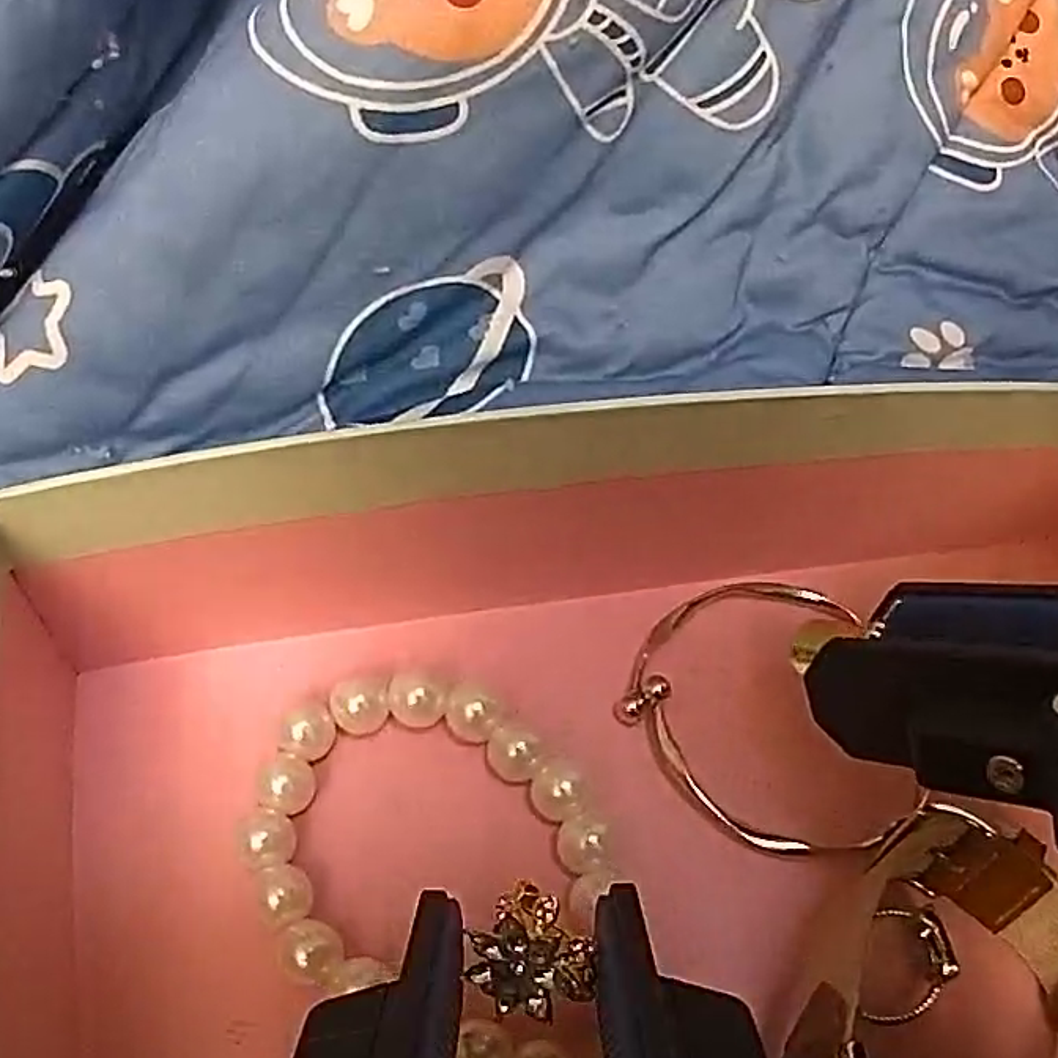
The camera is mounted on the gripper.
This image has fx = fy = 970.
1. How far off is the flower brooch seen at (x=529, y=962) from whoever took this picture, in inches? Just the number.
5
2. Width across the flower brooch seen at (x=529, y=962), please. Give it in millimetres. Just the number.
16
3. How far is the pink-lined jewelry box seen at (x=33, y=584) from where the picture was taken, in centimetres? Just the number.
13
